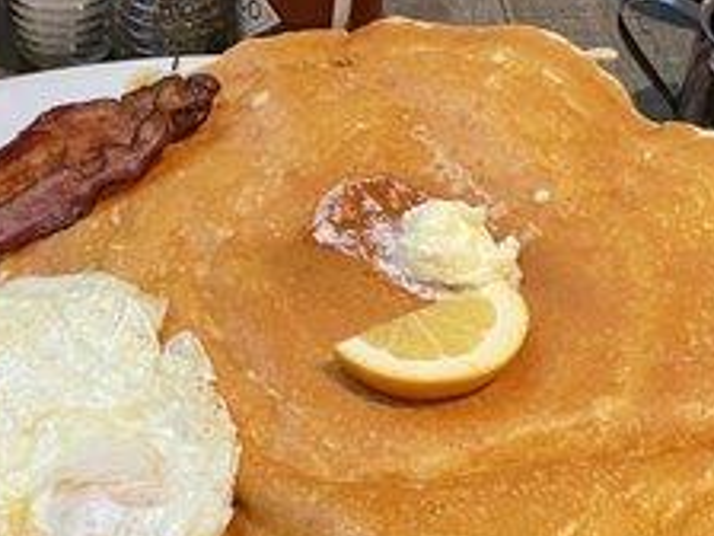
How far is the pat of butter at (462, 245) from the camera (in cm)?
40.8
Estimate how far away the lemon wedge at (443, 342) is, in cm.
37.8
